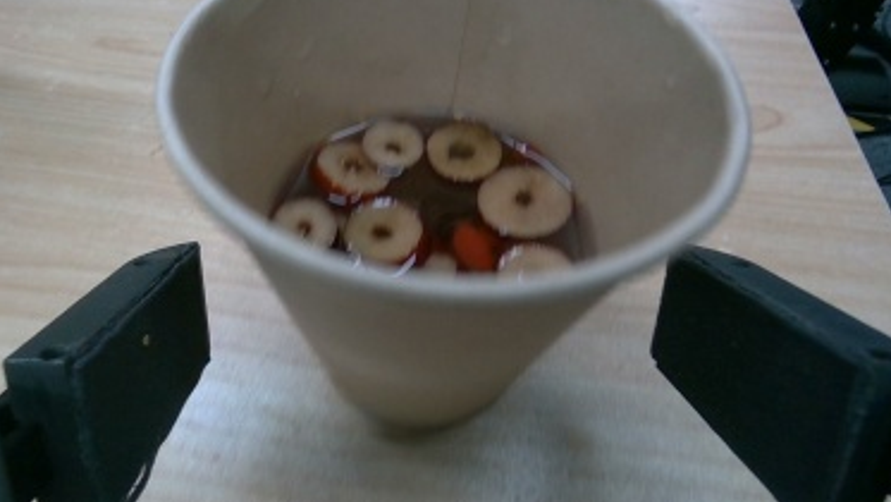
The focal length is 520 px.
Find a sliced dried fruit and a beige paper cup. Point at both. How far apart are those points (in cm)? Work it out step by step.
Sliced dried fruit: at (526, 201), depth ≈ 10.5 cm
Beige paper cup: at (507, 34), depth ≈ 10.3 cm
Gap across the image ≈ 3.3 cm
Depth gap = 10.5 - 10.3 = 0.2 cm
Distance = √(gap across the image² + depth gap²) = √(3.3² + 0.2²) = 3.3 cm
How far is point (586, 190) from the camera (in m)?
0.10
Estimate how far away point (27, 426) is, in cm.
5.7
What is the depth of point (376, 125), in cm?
11.6
